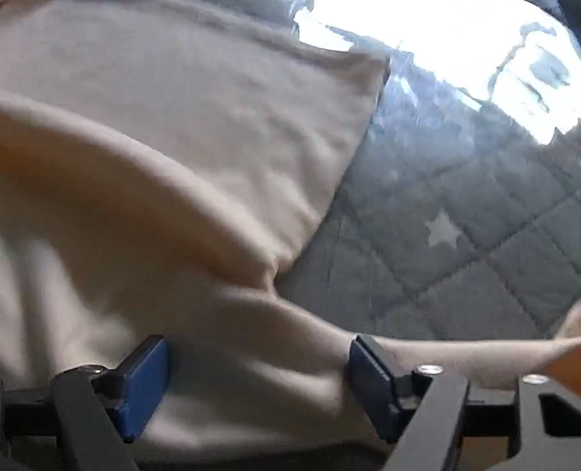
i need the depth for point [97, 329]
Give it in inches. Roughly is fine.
6 inches.
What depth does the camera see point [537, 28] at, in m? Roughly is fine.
0.48 meters.
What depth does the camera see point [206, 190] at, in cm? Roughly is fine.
17 centimeters.
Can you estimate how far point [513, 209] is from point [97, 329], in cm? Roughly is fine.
23 centimeters.
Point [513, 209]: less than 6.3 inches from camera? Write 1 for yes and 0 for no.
0
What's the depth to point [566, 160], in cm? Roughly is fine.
32 centimeters.
